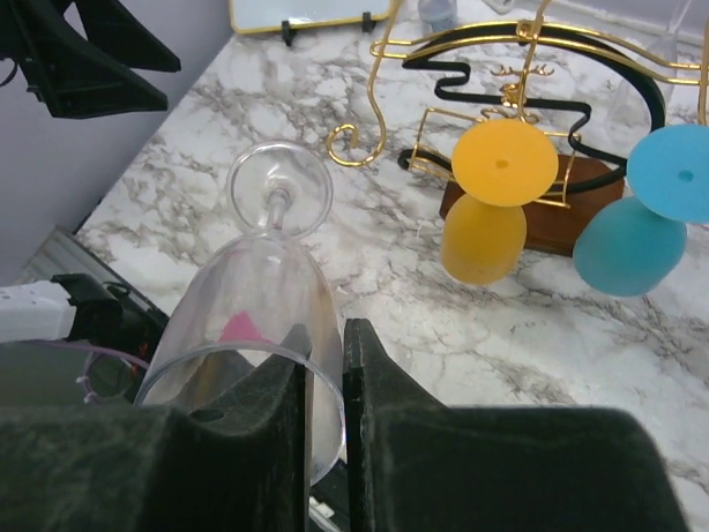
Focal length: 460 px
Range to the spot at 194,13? Somewhere near 82.4 centimetres.
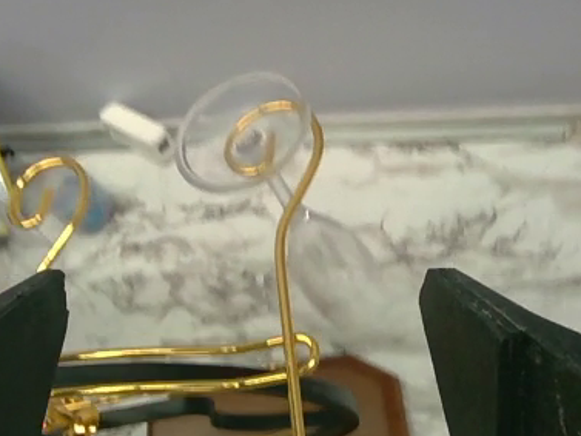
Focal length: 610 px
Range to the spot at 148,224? Somewhere near 63.1 centimetres.
